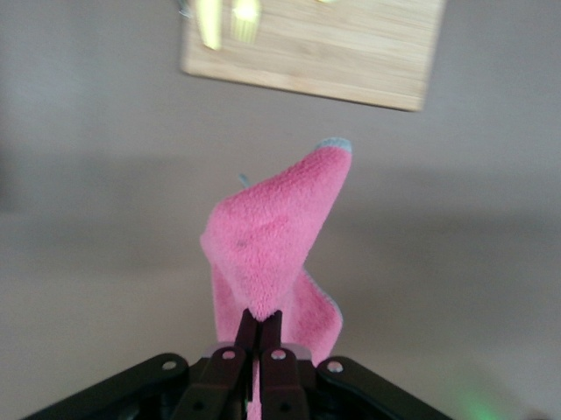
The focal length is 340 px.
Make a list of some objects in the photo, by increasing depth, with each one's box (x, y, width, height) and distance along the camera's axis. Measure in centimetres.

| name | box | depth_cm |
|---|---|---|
| yellow knife | [196, 0, 26, 50] | 41.0 |
| yellow fork | [231, 0, 30, 43] | 41.2 |
| wooden cutting board | [181, 0, 264, 110] | 45.9 |

